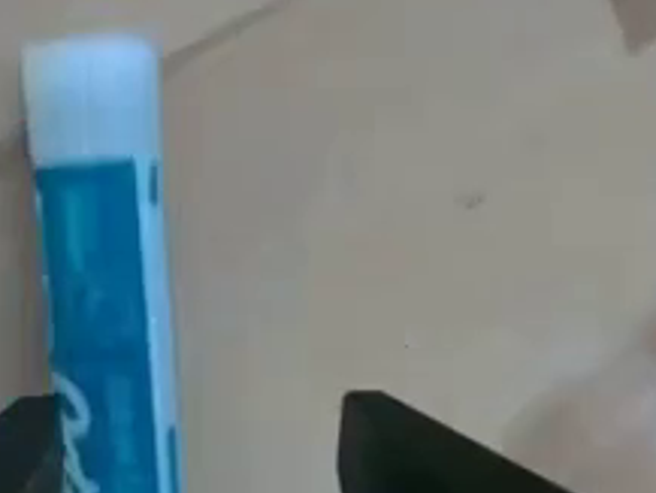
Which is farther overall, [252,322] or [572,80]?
[572,80]

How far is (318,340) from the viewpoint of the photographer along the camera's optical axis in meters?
0.17

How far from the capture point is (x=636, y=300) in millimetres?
218

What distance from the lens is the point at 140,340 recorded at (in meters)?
0.13

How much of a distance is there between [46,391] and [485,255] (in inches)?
3.50

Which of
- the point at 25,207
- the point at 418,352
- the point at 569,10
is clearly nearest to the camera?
the point at 25,207

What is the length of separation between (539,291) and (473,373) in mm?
22

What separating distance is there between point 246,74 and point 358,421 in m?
0.07

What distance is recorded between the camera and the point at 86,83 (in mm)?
125

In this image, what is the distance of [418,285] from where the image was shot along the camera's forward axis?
7.15 inches

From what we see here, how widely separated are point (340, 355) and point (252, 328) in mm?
19

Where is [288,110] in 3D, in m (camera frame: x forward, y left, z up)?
(0.164, 0.007, 0.022)

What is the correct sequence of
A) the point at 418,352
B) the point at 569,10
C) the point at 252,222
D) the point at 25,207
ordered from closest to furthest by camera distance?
the point at 25,207, the point at 252,222, the point at 418,352, the point at 569,10

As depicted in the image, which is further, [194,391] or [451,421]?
[451,421]

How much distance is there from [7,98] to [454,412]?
3.97 inches

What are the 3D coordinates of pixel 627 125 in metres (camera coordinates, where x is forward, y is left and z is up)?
(0.215, -0.058, 0.024)

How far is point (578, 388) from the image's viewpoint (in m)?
0.21

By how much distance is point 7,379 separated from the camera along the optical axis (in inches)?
5.30

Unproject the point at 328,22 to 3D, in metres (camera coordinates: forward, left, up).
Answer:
(0.168, 0.001, 0.037)

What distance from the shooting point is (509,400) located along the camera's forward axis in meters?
0.20

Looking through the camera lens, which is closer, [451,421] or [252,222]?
[252,222]

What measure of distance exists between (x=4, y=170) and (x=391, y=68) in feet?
0.24

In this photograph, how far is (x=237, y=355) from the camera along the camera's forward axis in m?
0.16
